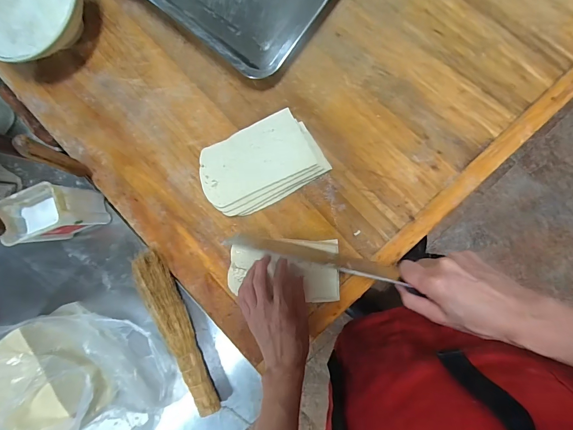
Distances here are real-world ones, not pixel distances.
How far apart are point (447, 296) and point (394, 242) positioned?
165 mm

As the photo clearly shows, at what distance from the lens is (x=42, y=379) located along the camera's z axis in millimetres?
466

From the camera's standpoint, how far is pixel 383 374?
0.44 meters

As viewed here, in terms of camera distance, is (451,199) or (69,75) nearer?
(451,199)

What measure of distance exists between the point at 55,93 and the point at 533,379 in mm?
777

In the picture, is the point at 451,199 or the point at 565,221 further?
the point at 565,221

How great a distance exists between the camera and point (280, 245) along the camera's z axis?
0.47 meters

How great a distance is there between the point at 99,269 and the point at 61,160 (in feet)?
0.64

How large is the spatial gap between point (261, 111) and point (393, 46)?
0.684 feet

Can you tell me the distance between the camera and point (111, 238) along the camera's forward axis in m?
0.55

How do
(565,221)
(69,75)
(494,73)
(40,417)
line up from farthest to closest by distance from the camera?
(565,221)
(69,75)
(40,417)
(494,73)

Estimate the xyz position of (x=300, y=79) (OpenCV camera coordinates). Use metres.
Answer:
(0.021, -0.199, 0.477)

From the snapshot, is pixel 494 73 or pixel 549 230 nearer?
pixel 494 73

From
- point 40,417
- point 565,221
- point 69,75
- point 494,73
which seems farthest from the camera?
point 565,221

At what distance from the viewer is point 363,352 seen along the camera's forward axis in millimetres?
527

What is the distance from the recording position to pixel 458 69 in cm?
44.9

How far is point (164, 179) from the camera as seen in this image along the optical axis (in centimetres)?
51.4

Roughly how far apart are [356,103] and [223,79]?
0.675 ft

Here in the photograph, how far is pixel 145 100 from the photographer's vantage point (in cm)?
52.2

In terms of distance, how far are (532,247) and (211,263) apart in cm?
123.7

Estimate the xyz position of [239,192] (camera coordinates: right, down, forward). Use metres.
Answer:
(-0.066, -0.031, 0.452)

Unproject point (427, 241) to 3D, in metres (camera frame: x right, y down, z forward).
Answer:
(0.539, 0.102, 1.236)

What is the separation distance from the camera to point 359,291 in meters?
0.46
